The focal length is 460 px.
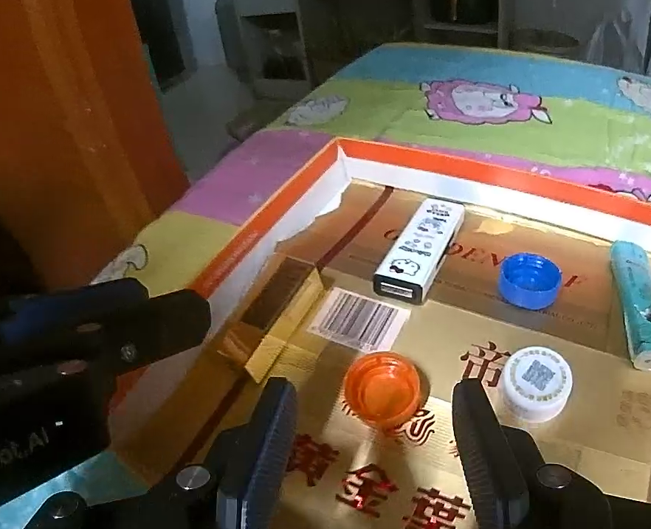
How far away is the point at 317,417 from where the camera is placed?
0.604 feet

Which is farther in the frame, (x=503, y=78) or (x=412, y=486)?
(x=503, y=78)

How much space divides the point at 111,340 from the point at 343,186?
0.714 feet

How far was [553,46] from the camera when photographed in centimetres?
151.6

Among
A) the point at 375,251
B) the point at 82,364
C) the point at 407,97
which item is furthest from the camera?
the point at 407,97

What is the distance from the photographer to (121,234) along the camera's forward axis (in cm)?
30.6

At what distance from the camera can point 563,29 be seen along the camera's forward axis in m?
1.595

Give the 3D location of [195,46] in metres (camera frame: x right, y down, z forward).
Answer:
(-0.864, -1.395, 2.623)

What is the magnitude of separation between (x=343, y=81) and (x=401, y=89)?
0.072m

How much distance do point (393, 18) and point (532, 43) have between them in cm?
56.7

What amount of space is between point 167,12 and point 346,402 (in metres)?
2.950

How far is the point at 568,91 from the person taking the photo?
15.05 inches

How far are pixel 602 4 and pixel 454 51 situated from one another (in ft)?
5.277

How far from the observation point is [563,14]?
1.552 m

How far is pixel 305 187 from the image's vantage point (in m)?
0.276

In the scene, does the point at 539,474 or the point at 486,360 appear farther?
the point at 486,360

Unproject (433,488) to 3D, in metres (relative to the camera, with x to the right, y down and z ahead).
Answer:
(0.039, 0.084, 0.154)

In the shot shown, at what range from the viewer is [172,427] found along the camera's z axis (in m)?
0.193

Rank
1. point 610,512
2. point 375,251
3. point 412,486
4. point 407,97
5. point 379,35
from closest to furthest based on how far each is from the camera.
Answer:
point 610,512 → point 412,486 → point 375,251 → point 407,97 → point 379,35

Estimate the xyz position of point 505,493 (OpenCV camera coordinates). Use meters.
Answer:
(0.031, 0.041, 0.069)

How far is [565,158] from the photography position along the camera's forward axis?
0.982 ft

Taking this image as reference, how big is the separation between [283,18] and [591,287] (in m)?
2.003

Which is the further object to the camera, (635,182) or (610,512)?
(635,182)
